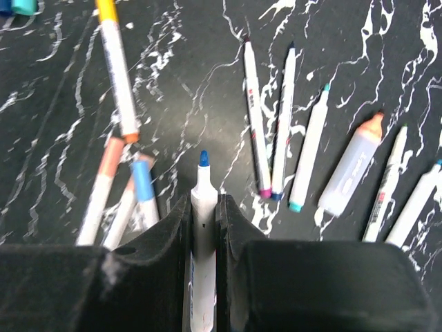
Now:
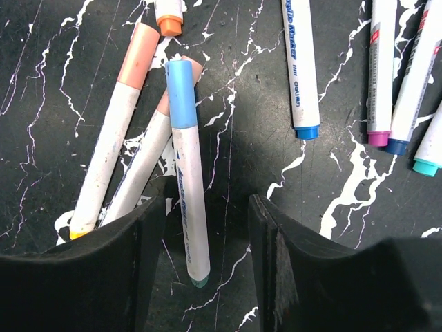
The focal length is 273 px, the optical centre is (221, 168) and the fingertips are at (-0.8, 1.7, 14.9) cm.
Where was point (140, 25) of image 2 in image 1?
[112, 140]
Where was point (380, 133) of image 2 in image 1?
[266, 190]
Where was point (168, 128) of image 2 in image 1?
[134, 199]
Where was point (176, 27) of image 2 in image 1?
[135, 138]
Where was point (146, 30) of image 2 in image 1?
[115, 143]
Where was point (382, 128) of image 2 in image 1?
[265, 187]
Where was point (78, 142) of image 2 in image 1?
[69, 216]
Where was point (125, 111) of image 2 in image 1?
[104, 192]
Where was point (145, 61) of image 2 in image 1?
[116, 160]
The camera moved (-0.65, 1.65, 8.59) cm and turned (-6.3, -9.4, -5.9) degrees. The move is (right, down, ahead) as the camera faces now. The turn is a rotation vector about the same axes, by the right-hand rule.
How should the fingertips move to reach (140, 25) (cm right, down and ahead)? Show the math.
Same point in image 1: (112, 140)
Lens distortion: small
Without the rotation = (112, 140) rotated by (6.3, 9.4, 5.9) degrees = (164, 103)
Parallax in y = 103 - 25 = 78 px
Pixels from centre = 103 - 168 = -65 px
Depth = (focal length × move down - pixels from centre × move ahead) / parallax = (273 × 1.65 - (-65) × 8.59) / 78 = (450.45 - (-558.35)) / 78 = 1008.8 / 78 = 12.9 cm
Right of the camera = (x - centre x) × depth / focal length = (140 - 221) × 12.9 / 273 = -3.8 cm
Down from the camera = (y - centre y) × depth / focal length = (25 - 168) × 12.9 / 273 = -6.8 cm
From the fingertips = (right, down, depth) - fingertips = (-3.8, -6.8, 12.9) - (-0.8, 1.7, 14.9) = (-3.0, -8.5, -2.0) cm
Between the fingers? no
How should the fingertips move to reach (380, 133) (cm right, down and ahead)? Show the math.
Same point in image 1: (266, 190)
Lens distortion: small
Without the rotation = (266, 190) rotated by (6.3, 9.4, 5.9) degrees = (312, 167)
Parallax in x = 312 - 380 = -68 px
Pixels from centre = 312 - 221 = 91 px
Depth = (focal length × move right - pixels from centre × move ahead) / parallax = (273 × (-0.65) - 91 × 8.59) / (-68) = (-177.45 - 781.69) / (-68) = -959.14 / (-68) = 14.1 cm
Right of the camera = (x - centre x) × depth / focal length = (380 - 221) × 14.1 / 273 = 8.2 cm
Down from the camera = (y - centre y) × depth / focal length = (133 - 168) × 14.1 / 273 = -1.8 cm
From the fingertips = (right, down, depth) - fingertips = (8.2, -1.8, 14.1) - (-0.8, 1.7, 14.9) = (9.0, -3.5, -0.8) cm
Between the fingers? no
